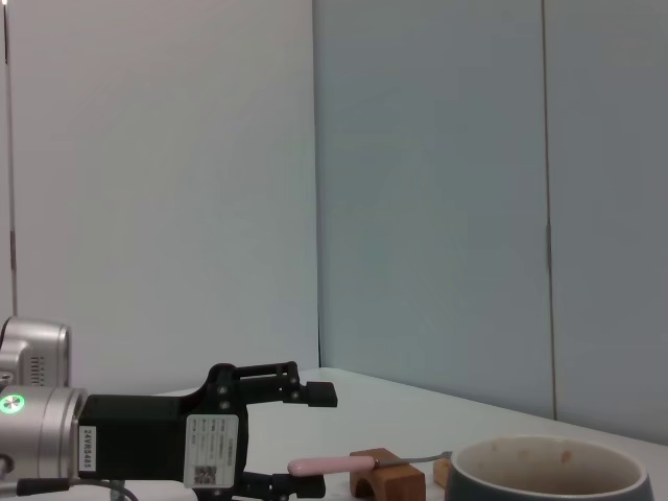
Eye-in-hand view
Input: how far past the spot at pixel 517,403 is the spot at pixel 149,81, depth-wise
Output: That's about 12.6 cm.
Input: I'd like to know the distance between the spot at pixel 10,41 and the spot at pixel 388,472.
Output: approx 64.5 cm
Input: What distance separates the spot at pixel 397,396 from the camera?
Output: The depth is 77.7 cm.
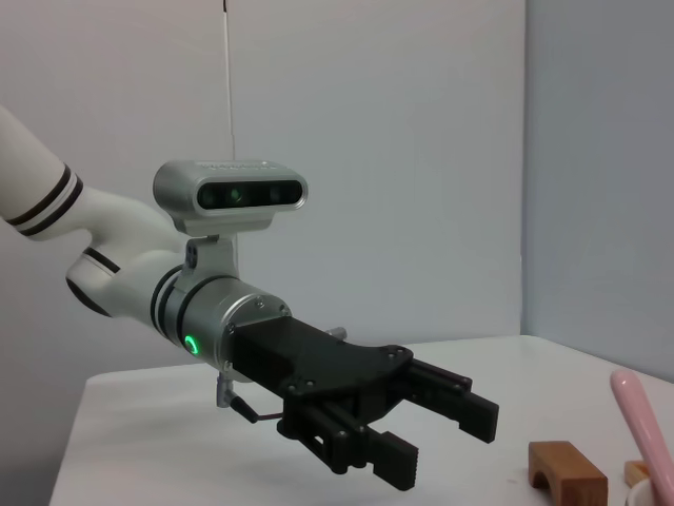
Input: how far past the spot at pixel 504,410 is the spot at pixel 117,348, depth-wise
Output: That's about 19.1 cm.
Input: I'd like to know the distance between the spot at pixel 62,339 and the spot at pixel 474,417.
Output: approx 60.0 cm
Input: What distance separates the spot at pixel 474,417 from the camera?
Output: The depth is 35.2 cm.
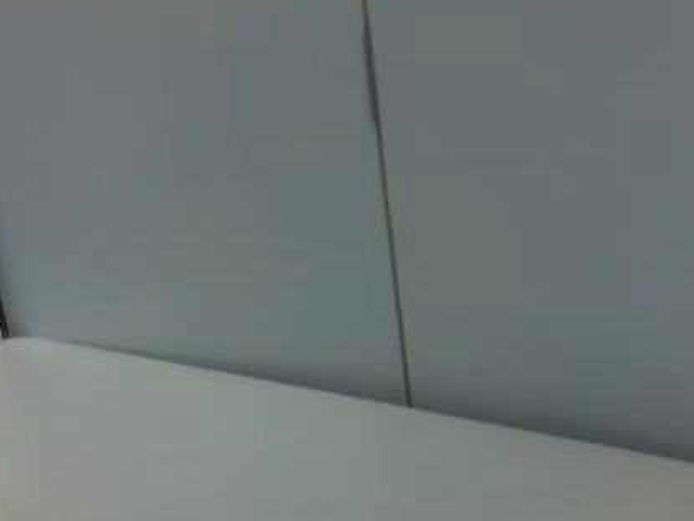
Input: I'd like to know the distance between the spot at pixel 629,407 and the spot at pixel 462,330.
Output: approx 9.5 cm
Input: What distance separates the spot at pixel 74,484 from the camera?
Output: The depth is 49.6 cm.
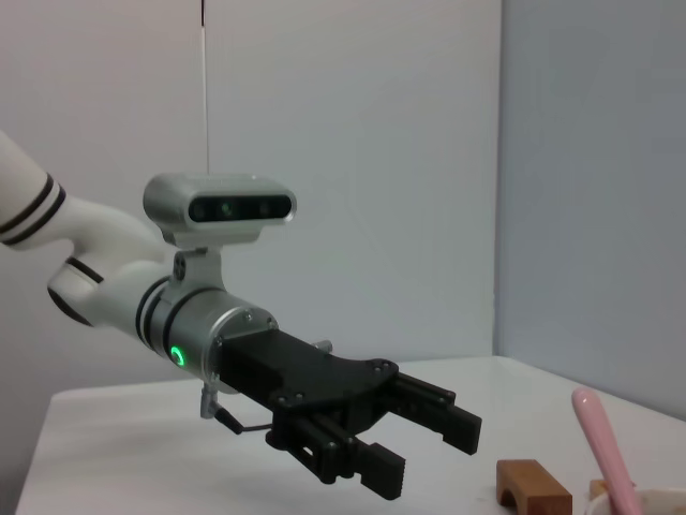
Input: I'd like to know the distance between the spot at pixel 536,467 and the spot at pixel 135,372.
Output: approx 53.3 cm
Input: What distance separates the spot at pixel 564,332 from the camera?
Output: The depth is 83.8 cm.
